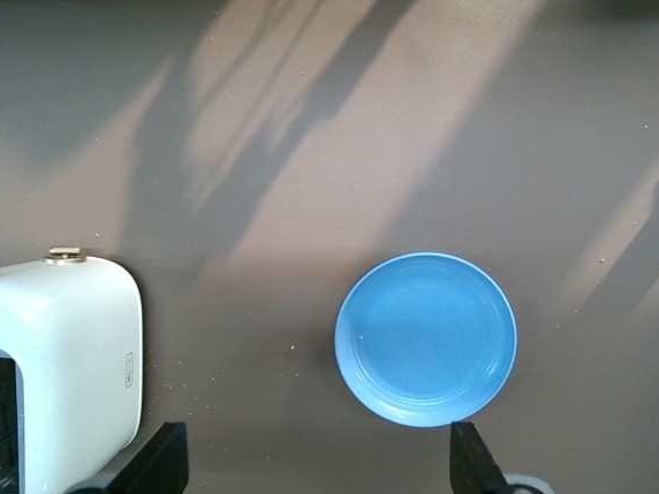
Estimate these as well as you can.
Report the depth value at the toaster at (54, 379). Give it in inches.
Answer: approximately 14.8 inches
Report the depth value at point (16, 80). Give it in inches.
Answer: approximately 20.1 inches
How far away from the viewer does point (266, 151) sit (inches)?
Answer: approximately 19.7 inches
